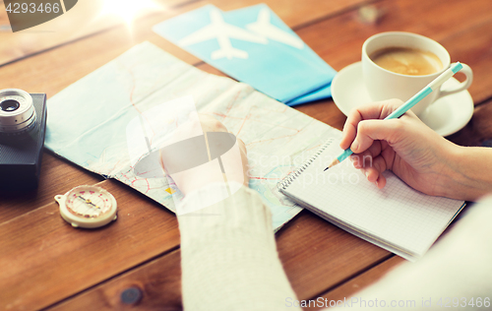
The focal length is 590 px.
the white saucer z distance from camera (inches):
23
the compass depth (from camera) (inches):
19
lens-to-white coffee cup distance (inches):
22
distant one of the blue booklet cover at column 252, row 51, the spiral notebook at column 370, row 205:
blue booklet cover
